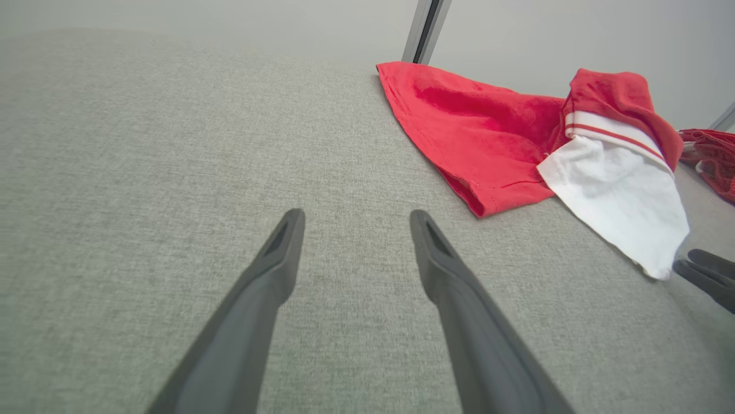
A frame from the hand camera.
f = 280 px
What depth would a depth sensor at the camera report for pixel (421, 391) in cm? Digits only.
Answer:
12.2
What distance separates the garment seen at (488, 138) from pixel (423, 142) in cm? Digits only.
Answer:
6.9
From the camera's point of view, is the garment seen at (488, 138) more than 20 cm away? Write 1 for yes and 0 for no.
Answer:
1
Quick one: pixel (423, 142) or pixel (136, 165), which is farther out from the camera?
Answer:
pixel (423, 142)
